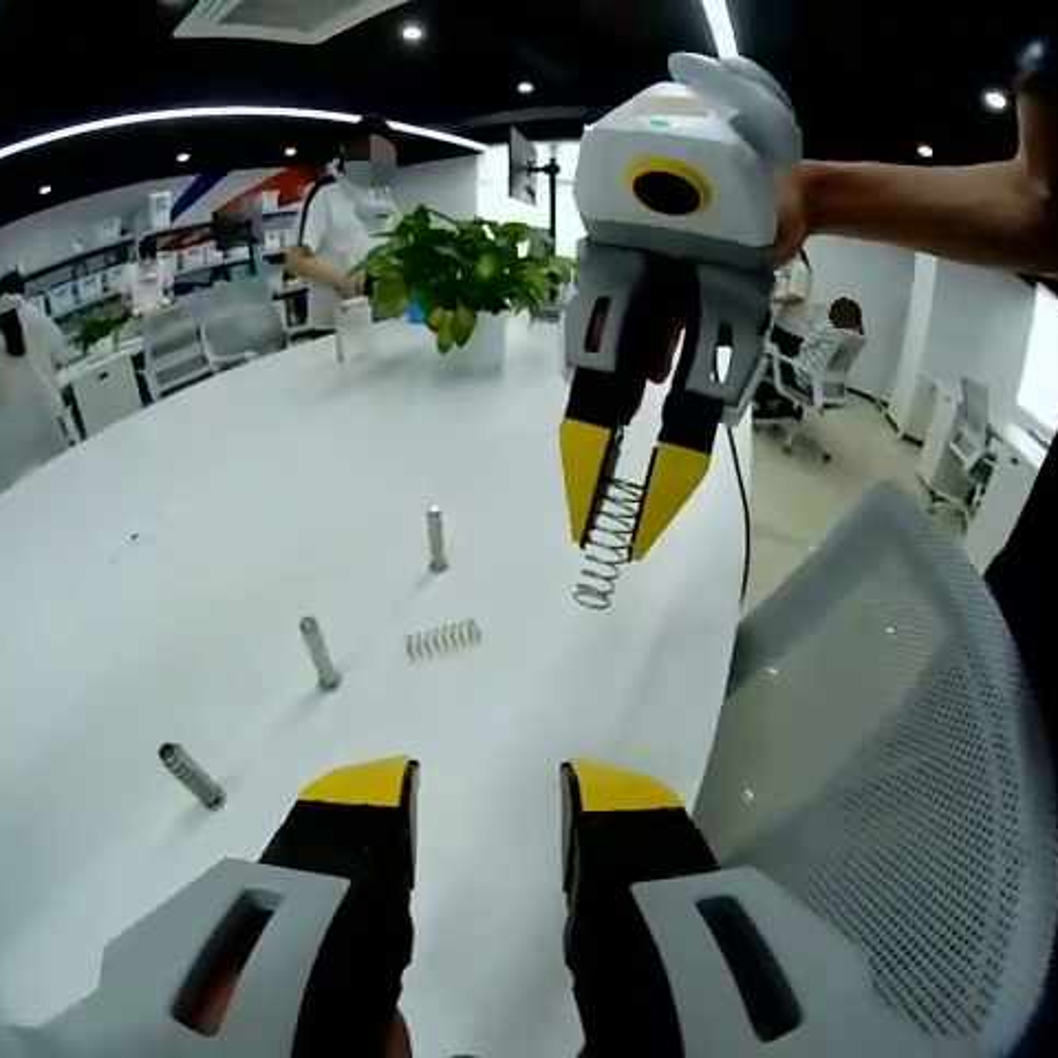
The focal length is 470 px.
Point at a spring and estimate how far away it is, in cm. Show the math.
Position in the image: (461, 633)
Edge pixels: (406, 650), (478, 630)
Apparent size = √((478 − 406)² + (650 − 630)²) = 75 px
Real size ≈ 5.3 cm
Distance = focal length × real size ÷ apparent size = 470 × 5.3 ÷ 75 = 33.2 cm
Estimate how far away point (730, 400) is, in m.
0.152
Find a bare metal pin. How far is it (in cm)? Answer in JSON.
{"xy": [179, 761], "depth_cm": 17.9}
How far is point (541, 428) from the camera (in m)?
0.632
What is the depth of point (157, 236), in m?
3.346
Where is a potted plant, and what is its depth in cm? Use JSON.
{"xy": [472, 274], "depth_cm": 67.9}
